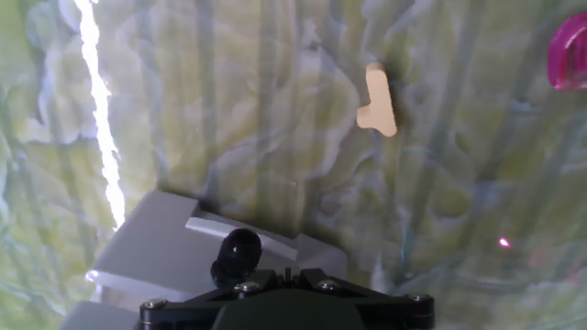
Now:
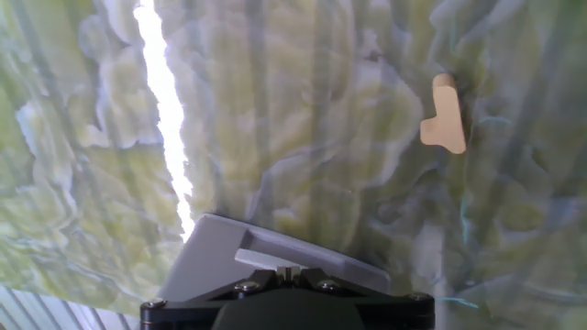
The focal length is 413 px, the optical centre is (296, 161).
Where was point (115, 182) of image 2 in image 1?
[53, 182]
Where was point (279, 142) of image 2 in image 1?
[225, 133]
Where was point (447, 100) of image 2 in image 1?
[378, 85]
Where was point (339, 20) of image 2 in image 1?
[282, 10]
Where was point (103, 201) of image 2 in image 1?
[39, 204]
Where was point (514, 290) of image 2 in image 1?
[449, 280]
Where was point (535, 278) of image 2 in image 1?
[466, 266]
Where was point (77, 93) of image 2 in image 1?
[19, 84]
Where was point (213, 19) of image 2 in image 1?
[162, 7]
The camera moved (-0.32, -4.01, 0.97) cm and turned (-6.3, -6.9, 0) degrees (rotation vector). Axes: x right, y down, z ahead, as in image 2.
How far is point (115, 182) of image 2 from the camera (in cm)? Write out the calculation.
In image 1: (53, 182)
Lens distortion: small
With the camera's turn undone = (53, 182) rotated by (6.3, 6.9, 0) degrees = (116, 137)
Shift in y = 137 - 182 = -45 px
Pixels from centre = 137 - 161 = -24 px
Depth = (focal length · move down - pixels from centre · move ahead) / shift = (413 · (-4.01) - (-24) · 0.97) / (-45) = (-1656.13 - (-23.28)) / (-45) = -1632.85 / (-45) = 36.3 cm
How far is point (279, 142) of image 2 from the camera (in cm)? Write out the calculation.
In image 1: (225, 133)
Lens distortion: small
With the camera's turn undone = (225, 133) rotated by (6.3, 6.9, 0) degrees = (275, 87)
Shift in y = 87 - 142 = -55 px
Pixels from centre = 87 - 161 = -74 px
Depth = (focal length · move down - pixels from centre · move ahead) / shift = (413 · (-4.01) - (-74) · 0.97) / (-55) = (-1656.13 - (-71.78)) / (-55) = -1584.35 / (-55) = 28.8 cm
